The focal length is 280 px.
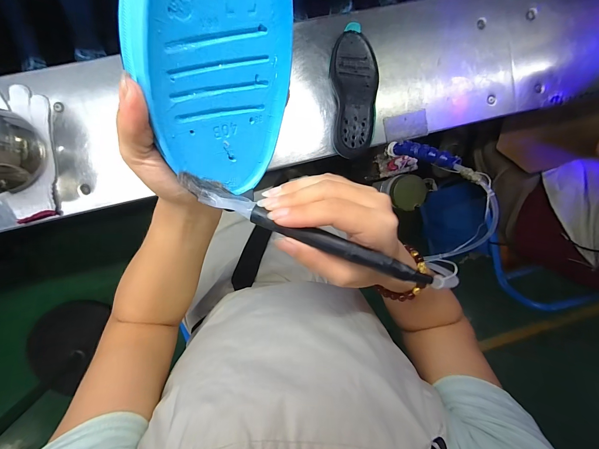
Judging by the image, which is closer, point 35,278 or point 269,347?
point 269,347

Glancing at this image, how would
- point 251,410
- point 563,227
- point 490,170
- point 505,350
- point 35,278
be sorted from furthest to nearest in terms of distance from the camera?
point 505,350, point 35,278, point 490,170, point 563,227, point 251,410

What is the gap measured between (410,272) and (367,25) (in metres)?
0.511

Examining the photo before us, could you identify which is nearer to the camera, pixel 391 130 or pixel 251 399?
pixel 251 399

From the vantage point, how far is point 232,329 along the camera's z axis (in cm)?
25.9

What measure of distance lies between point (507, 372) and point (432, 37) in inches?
66.67

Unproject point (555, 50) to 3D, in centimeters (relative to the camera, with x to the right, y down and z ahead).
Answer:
(54.0, -36.7, 59.3)

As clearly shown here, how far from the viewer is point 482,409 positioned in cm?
21.2

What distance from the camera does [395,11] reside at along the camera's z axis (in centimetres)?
50.7

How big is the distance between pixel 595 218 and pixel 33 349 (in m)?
1.876

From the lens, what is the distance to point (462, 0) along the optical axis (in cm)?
52.9

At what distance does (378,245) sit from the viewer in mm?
183

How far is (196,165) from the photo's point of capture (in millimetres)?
198

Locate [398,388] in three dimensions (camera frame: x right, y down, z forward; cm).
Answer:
(7.4, 12.2, 21.0)

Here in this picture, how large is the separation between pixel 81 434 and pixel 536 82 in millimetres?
861

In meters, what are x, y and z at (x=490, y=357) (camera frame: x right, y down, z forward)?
(1.022, 0.716, 1.511)

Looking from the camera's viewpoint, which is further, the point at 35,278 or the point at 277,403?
the point at 35,278

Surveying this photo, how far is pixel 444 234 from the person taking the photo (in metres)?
1.213

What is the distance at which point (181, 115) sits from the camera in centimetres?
17.8

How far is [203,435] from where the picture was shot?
16.4cm

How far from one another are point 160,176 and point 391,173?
530mm

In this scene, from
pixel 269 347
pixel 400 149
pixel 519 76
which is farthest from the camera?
pixel 519 76

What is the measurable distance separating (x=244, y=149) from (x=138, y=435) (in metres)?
0.218
